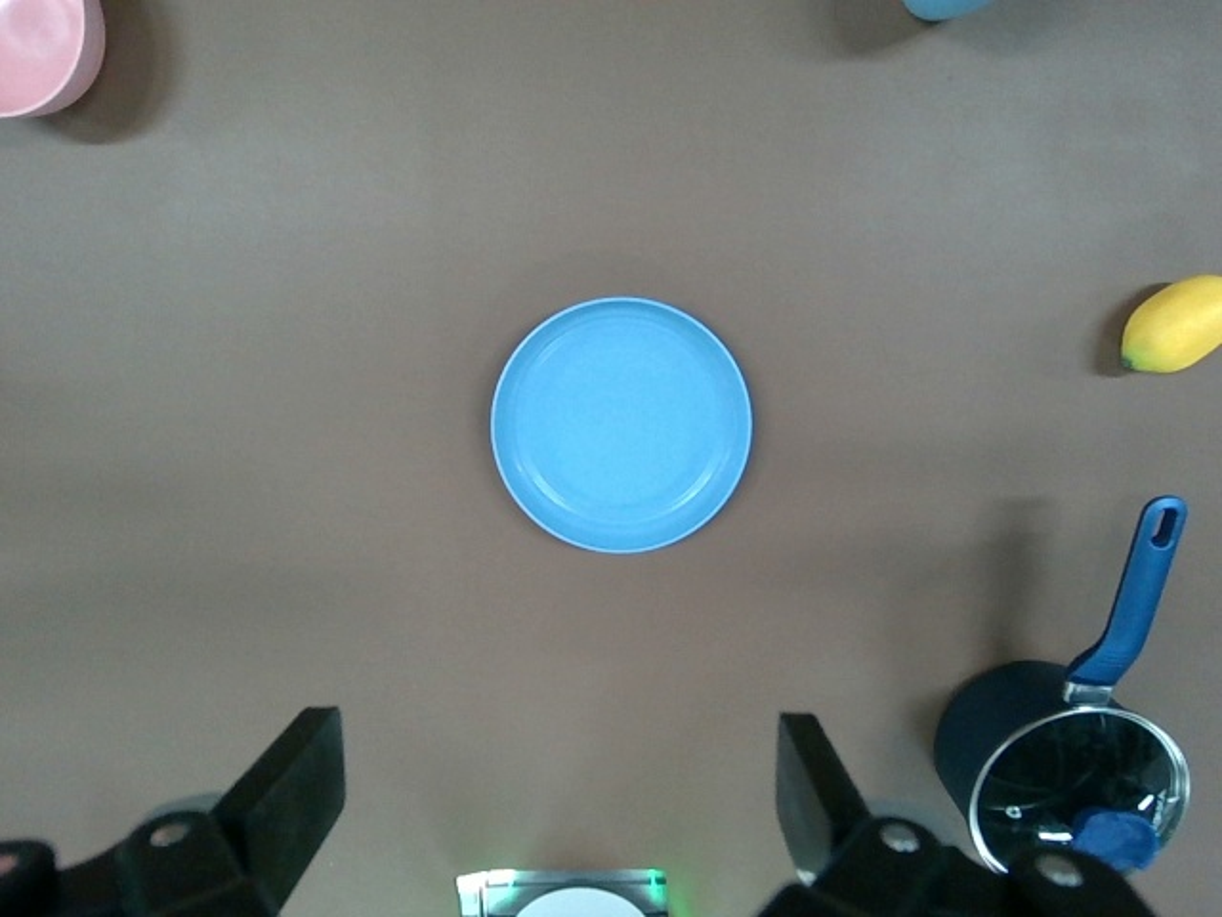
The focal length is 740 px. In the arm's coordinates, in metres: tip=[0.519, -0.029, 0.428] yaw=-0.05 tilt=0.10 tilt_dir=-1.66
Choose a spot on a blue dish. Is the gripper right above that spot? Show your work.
Blue dish: pixel (621, 425)
Where the gripper would land: (598, 421)
Offset right in the image: about 0.018 m
Offset up in the image: about -0.003 m
Image right, in the arm's axes = (cos(yaw), sin(yaw)) = (cos(-0.05), sin(-0.05)) = (0.999, -0.050)
Image up, in the arm's axes = (-sin(yaw), cos(yaw)) = (0.050, 0.999)
Move = offset right * image right + offset up * image up = 0.018 * (0.999, -0.050) + (-0.003) * (0.050, 0.999) = (0.018, -0.004) m
Goal = tip + move = (0.519, -0.029) + (0.018, -0.004) = (0.537, -0.033) m
Length of the move = sqrt(0.018^2 + (-0.004)^2) = 0.018 m
Lined up (within 0.02 m)? 0.018 < 0.02, so yes
